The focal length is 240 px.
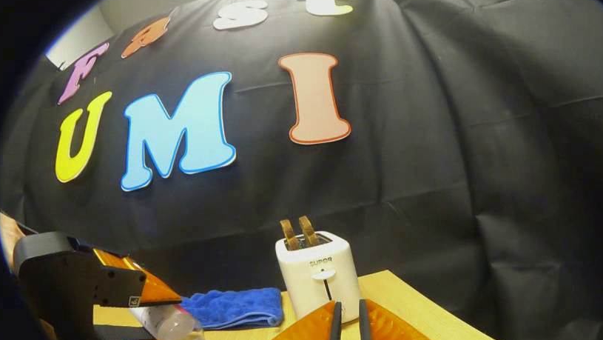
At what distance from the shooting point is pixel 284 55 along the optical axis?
633 mm

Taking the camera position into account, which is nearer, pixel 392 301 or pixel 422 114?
pixel 392 301

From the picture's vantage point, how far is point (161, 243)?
1.602ft

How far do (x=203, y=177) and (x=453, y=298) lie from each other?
0.71 m

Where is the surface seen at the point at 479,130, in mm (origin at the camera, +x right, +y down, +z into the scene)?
(391, -119, 420)

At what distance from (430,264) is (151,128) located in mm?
830

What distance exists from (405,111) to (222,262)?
2.090ft

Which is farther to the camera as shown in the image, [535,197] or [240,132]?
[240,132]

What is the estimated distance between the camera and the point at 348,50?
66.2cm

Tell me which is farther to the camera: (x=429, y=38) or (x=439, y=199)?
(x=429, y=38)

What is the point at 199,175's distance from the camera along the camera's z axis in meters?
0.53

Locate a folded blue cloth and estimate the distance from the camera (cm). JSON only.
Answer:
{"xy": [235, 307], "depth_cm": 37.9}

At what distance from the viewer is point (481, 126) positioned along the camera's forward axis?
1.360 feet

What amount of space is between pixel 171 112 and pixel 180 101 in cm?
4.4

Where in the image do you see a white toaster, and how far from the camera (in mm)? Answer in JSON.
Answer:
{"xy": [319, 274], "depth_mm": 311}

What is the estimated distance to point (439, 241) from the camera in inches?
18.75

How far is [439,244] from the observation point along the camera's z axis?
47.5 centimetres

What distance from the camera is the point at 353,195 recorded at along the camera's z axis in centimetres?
56.1

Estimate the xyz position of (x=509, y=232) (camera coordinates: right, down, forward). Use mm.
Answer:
(423, 132, 331)

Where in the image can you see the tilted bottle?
(176, 326)
